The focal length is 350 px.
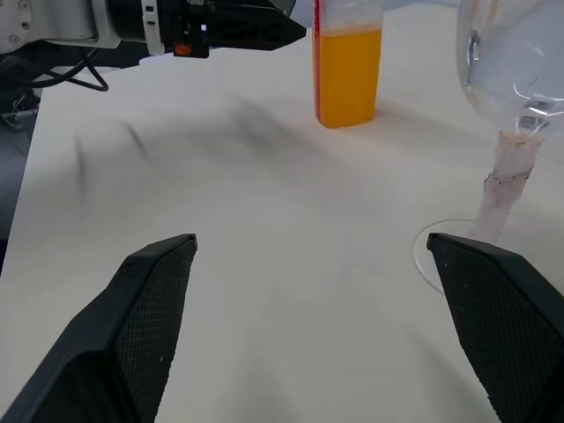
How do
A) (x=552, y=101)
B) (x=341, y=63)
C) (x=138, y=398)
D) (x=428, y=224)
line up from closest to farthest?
1. (x=138, y=398)
2. (x=552, y=101)
3. (x=428, y=224)
4. (x=341, y=63)

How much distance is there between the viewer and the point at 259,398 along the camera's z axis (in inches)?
5.56

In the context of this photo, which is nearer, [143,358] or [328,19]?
[143,358]

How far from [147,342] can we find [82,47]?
10.99 inches

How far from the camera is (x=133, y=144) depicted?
1.108ft

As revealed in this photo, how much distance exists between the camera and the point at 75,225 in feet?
0.826

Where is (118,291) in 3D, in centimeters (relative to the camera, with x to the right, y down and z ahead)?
(-3.0, 1.5, 6.5)

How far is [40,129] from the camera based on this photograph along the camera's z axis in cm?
38.6

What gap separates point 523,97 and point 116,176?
0.286 metres

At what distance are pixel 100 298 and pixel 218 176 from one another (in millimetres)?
221

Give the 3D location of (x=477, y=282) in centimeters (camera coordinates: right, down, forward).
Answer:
(4.6, 1.6, 7.8)

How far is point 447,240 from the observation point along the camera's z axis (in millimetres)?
93

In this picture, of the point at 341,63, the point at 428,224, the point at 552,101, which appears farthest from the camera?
the point at 341,63

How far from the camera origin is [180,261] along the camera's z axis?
0.088m

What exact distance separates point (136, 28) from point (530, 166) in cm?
26.3

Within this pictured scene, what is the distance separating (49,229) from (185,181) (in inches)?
4.07

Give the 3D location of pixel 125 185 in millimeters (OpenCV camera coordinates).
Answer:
(-124, -22, 285)

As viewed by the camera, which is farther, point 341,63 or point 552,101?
point 341,63

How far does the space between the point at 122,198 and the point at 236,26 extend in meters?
0.159

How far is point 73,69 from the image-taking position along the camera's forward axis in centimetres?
27.4

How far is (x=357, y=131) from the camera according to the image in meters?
0.321

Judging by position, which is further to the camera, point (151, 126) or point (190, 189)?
point (151, 126)

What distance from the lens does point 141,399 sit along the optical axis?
0.211ft
